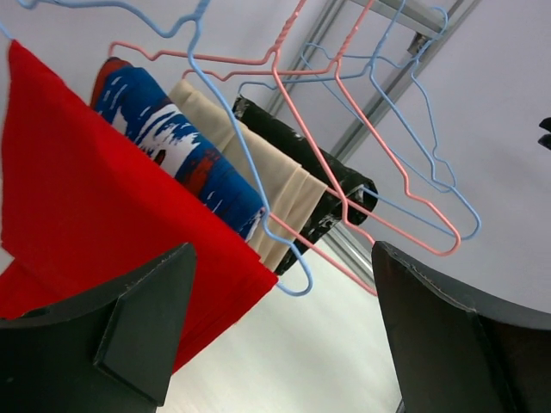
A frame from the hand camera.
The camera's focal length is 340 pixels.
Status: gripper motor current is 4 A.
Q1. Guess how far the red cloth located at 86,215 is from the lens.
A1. 0.310 metres

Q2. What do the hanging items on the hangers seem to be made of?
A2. Fabric

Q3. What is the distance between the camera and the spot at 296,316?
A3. 0.638 metres

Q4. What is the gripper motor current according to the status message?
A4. The gripper motor current is 4 A.

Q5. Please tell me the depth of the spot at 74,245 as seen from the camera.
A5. 0.331 metres

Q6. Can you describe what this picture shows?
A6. Several pieces of cloth in red, patterned blue, beige and black hang among pink and light blue hangers, with two dark gripper fingers in the foreground.

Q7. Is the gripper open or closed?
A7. Open

